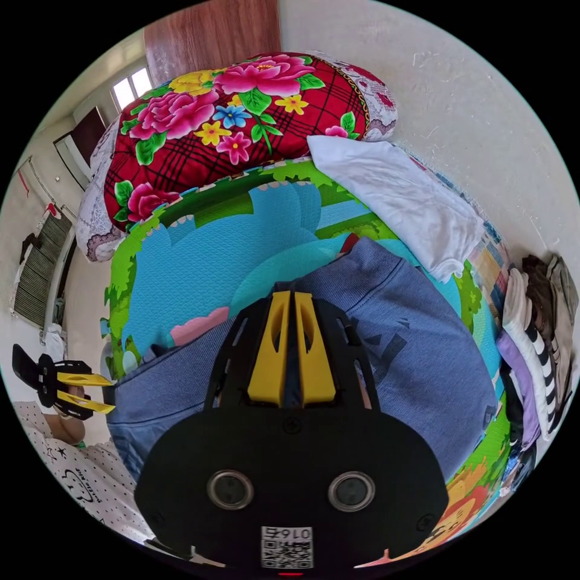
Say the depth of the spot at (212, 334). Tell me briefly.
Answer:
The camera sees the spot at (212, 334) at a depth of 16.4 cm.
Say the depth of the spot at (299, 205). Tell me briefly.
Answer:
The camera sees the spot at (299, 205) at a depth of 25.9 cm.
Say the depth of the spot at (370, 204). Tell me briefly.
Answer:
The camera sees the spot at (370, 204) at a depth of 24.6 cm.
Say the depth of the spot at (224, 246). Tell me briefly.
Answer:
The camera sees the spot at (224, 246) at a depth of 23.0 cm.
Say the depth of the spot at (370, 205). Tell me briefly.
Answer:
The camera sees the spot at (370, 205) at a depth of 24.8 cm.
